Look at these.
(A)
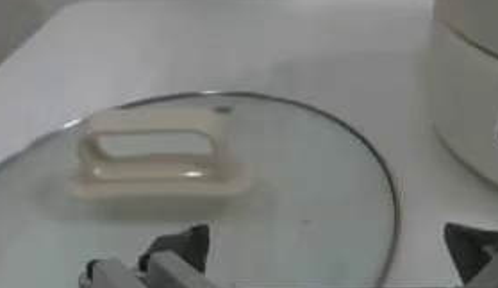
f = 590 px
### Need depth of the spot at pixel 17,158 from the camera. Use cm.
~44.8 centimeters

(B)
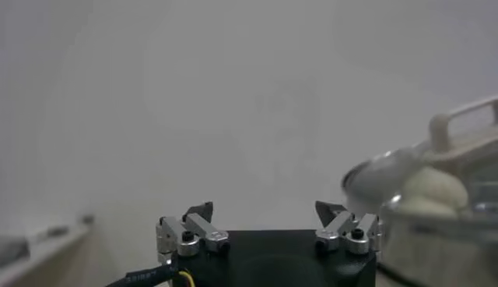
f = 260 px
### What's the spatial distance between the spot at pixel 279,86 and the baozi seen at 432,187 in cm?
~34.9 centimeters

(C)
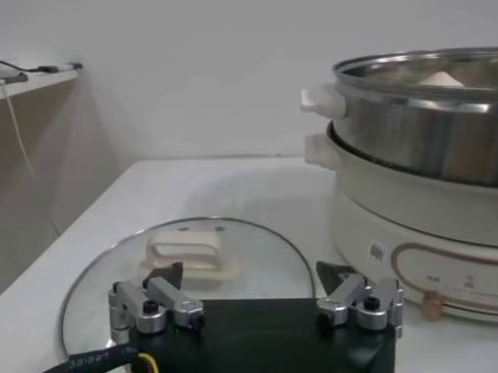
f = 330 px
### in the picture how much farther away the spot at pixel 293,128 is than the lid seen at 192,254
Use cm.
~33.3 centimeters

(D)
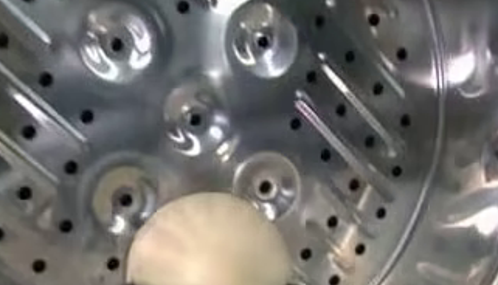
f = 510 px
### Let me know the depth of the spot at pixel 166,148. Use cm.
~24.2 centimeters

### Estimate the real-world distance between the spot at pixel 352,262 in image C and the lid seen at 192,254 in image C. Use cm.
~18.6 centimeters

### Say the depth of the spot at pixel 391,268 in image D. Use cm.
~29.0 centimeters

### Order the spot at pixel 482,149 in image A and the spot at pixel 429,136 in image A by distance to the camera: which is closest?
the spot at pixel 482,149 in image A

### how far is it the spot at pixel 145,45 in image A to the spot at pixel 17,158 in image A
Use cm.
~19.9 centimeters

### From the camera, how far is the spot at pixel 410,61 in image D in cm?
~28.7 centimeters

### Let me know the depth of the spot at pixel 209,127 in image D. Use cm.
~24.9 centimeters

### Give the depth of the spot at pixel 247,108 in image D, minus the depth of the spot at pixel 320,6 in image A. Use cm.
-38.7 centimeters

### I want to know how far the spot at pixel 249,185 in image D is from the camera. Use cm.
~25.9 centimeters

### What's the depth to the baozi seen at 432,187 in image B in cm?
~33.6 centimeters

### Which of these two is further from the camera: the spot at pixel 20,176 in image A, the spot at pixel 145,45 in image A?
the spot at pixel 145,45 in image A

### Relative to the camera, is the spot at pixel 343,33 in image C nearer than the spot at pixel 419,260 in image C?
no

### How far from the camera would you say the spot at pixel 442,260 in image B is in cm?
~19.2 centimeters

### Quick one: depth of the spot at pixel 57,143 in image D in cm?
~22.3 centimeters

